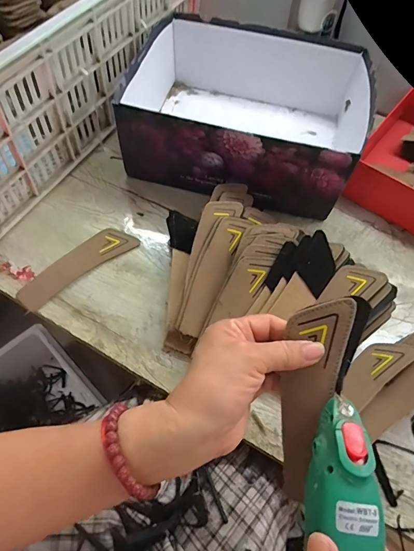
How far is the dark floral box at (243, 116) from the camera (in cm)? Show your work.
Opposite edges: (120, 83), (366, 139)
Real size ~ 37.7 cm
Size in the image = sqrt((366 - 120)**2 + (139 - 83)**2) = 252 px
Focal length ~ 370 px
Distance = focal length * real size / size in the image = 370 * 37.7 / 252 = 55.4 cm
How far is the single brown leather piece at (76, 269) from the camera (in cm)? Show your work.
Opposite edges: (19, 302), (126, 233)
Real size ~ 15.8 cm
Size in the image = sqrt((126 - 19)**2 + (302 - 233)**2) = 127 px
Distance = focal length * real size / size in the image = 370 * 15.8 / 127 = 46.0 cm
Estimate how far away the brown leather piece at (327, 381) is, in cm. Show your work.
Opposite edges: (360, 297), (288, 498)
Real size ~ 15.7 cm
Size in the image = sqrt((360 - 288)**2 + (498 - 297)**2) = 214 px
Distance = focal length * real size / size in the image = 370 * 15.7 / 214 = 27.1 cm
